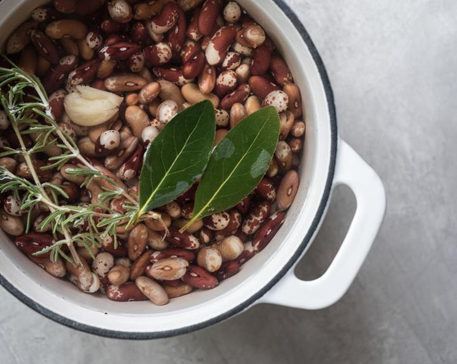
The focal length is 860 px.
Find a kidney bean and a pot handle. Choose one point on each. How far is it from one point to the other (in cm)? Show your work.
Kidney bean: pixel (178, 32), depth ~ 48.2 cm
Pot handle: pixel (349, 246), depth ~ 44.0 cm
Difference across the image ~ 14.7 cm
Depth difference = 48.2 - 44.0 = 4.2 cm
Total distance = sqrt(difference across the image**2 + depth difference**2) = sqrt(14.7**2 + 4.2**2) = 15.3 cm
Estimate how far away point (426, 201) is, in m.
0.551
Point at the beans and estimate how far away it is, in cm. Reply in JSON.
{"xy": [125, 83], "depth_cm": 48.4}
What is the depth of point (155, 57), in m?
0.484
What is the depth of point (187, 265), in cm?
48.3
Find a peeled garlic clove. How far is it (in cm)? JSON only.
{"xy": [91, 106], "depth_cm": 48.1}
